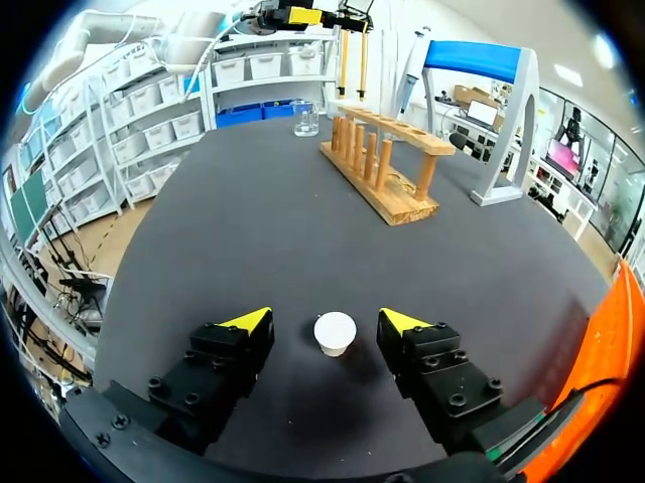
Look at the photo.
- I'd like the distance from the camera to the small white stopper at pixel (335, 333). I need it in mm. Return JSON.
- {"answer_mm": 102}
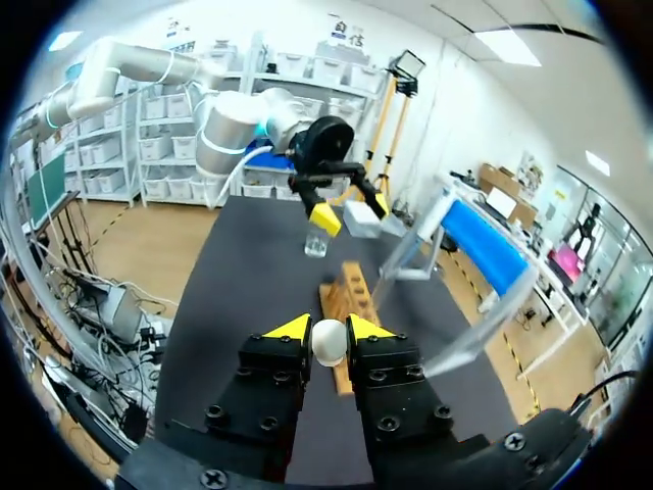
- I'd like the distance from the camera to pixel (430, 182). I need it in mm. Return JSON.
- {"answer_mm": 2738}
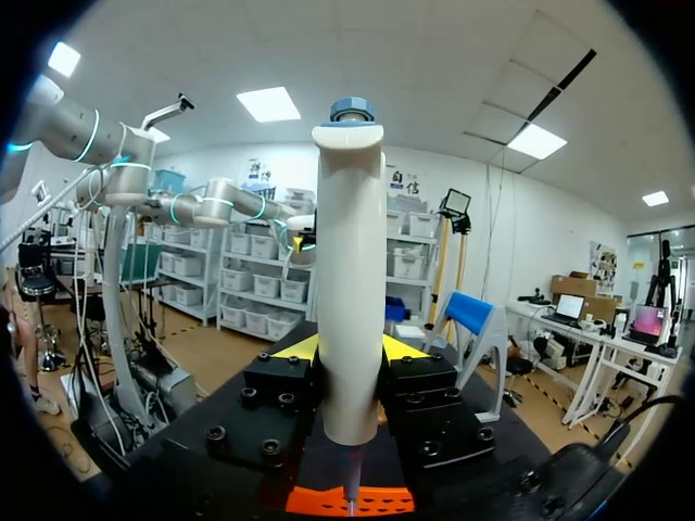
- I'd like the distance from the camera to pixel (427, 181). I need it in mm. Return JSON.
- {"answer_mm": 2708}
